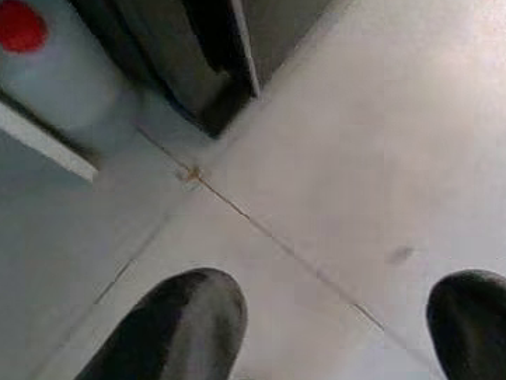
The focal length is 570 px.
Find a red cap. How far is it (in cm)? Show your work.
Pixel: (18, 27)
Edge pixels: (1, 44), (35, 10)
Span in the image = √((35 − 1)² + (44 − 10)²) = 48 px
Real span ≈ 4.1 cm
Distance from the camera = focal length × real span / span in the image = 570 × 4.1 / 48 = 48.7 cm
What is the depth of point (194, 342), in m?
0.074
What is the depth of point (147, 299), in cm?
8.3
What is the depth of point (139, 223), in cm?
69.2
